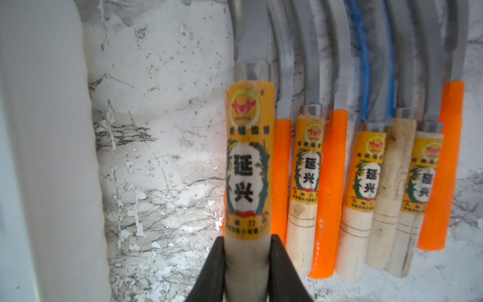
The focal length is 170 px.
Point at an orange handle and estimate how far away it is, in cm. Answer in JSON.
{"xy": [331, 189], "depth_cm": 14.5}
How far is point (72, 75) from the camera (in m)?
0.10
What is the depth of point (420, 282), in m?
0.19
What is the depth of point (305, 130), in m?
0.13
